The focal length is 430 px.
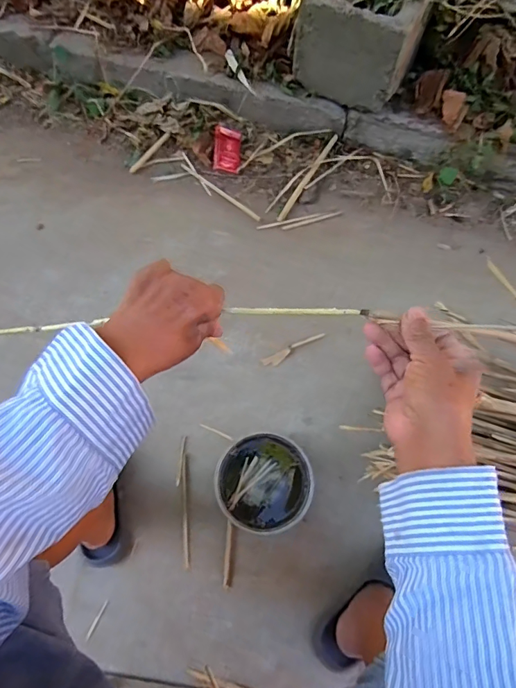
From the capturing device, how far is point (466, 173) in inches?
37.73

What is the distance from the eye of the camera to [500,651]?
260 mm

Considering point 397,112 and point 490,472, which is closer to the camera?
point 490,472

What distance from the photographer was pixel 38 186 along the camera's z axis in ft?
3.26

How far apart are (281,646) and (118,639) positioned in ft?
0.90

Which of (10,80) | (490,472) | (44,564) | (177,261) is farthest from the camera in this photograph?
(10,80)

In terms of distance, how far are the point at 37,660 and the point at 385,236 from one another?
2.869 feet

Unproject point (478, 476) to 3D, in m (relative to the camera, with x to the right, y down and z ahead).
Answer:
(0.157, 0.094, 0.309)

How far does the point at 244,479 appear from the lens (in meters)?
0.76

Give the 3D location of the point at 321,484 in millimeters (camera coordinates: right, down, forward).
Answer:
(117, 258, 797)

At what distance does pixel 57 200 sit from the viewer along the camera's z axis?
972 mm

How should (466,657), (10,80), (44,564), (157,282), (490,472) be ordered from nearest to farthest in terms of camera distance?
(466,657) → (490,472) → (157,282) → (44,564) → (10,80)

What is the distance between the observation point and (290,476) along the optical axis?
0.76m

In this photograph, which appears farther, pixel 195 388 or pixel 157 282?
pixel 195 388

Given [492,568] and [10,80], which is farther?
[10,80]

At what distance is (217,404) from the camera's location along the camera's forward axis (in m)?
0.84

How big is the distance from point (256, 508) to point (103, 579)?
0.951 feet

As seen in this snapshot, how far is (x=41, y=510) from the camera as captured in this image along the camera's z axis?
0.965ft

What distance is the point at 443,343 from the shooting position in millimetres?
387

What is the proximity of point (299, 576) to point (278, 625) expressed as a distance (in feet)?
0.28

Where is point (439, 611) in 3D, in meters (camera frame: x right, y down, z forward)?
(0.117, 0.173, 0.281)

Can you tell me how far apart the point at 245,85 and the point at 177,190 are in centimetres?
26.7

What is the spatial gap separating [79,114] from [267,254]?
0.56 m
